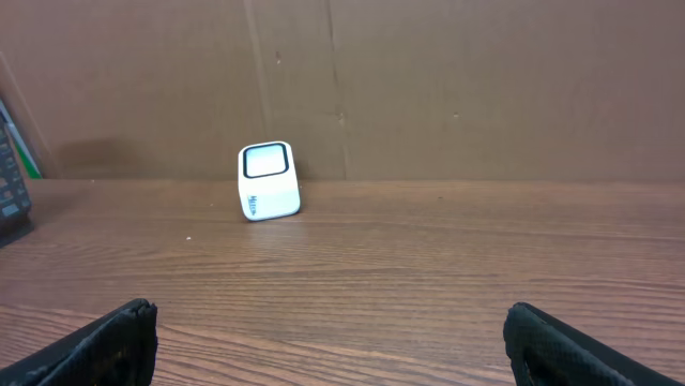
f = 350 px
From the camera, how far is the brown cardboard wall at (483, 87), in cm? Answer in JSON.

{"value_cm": 53.2}

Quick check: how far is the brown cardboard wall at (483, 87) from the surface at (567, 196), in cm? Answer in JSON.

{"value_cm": 20.6}

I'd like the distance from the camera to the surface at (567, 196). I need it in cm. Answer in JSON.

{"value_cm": 51.1}

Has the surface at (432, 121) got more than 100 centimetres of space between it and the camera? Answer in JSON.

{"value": false}

